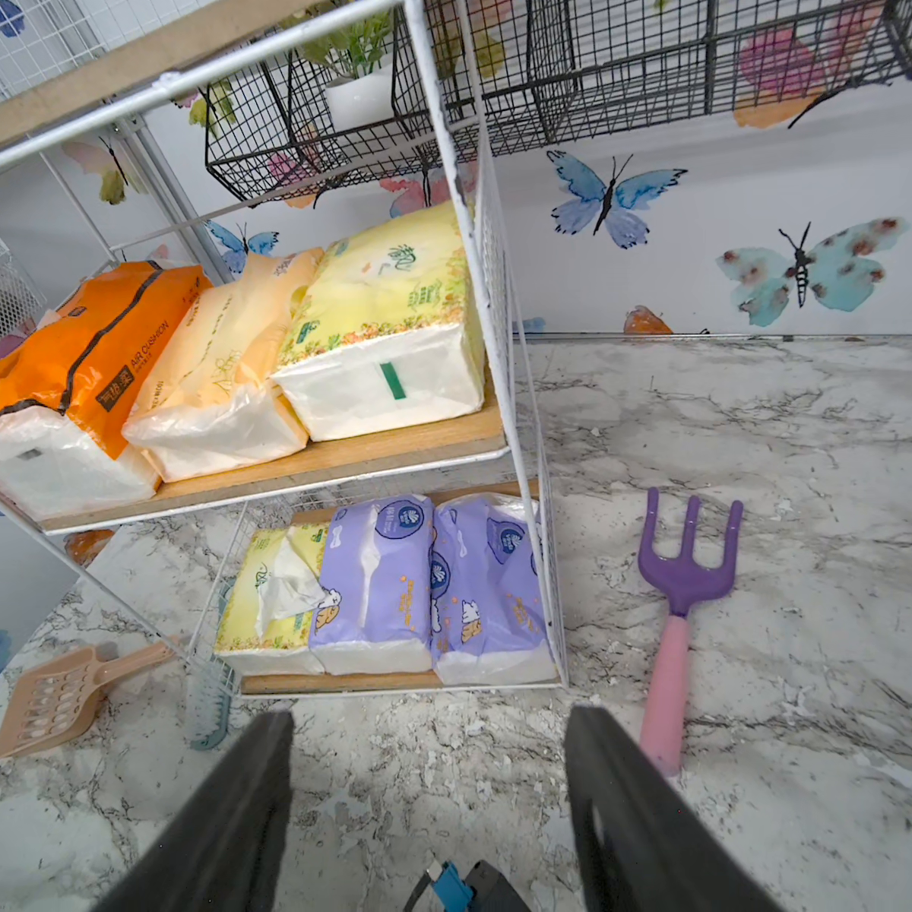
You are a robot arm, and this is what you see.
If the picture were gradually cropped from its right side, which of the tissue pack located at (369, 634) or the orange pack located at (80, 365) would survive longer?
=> the orange pack
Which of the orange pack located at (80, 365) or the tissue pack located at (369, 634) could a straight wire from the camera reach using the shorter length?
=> the orange pack
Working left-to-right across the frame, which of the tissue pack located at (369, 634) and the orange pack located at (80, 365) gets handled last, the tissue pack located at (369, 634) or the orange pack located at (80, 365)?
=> the tissue pack
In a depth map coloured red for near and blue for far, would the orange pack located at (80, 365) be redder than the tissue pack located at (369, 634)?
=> yes
